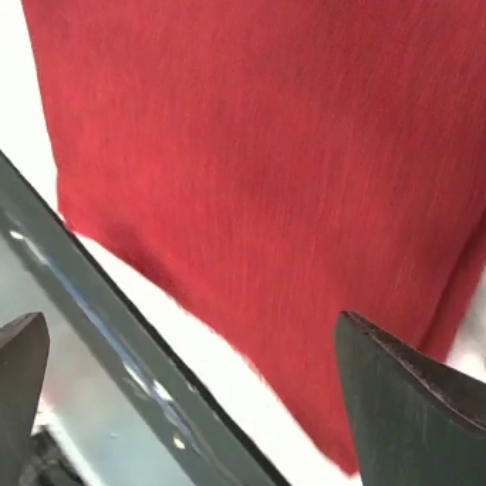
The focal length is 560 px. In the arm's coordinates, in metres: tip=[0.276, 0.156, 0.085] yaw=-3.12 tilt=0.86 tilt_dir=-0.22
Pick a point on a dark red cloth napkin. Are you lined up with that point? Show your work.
Dark red cloth napkin: pixel (297, 98)
Spot straight below the gripper: (350, 220)
Error right in the picture ≈ -0.026 m
Error up in the picture ≈ 0.034 m
Picture right, in the arm's axes = (cos(yaw), sin(yaw)) = (cos(-3.12), sin(-3.12)) = (-1.000, -0.022)
Picture up, in the arm's axes = (-sin(yaw), cos(yaw)) = (0.022, -1.000)
Move = error right × picture right + error up × picture up = -0.026 × (-1.000, -0.022) + 0.034 × (0.022, -1.000) = (0.027, -0.033) m
New position = tip + move = (0.276, 0.156) + (0.027, -0.033) = (0.303, 0.123) m
Length of the move = √(0.027² + (-0.033)²) = 0.043 m
Lined up (within 0.02 m)? 0.043 ≥ 0.02, so no
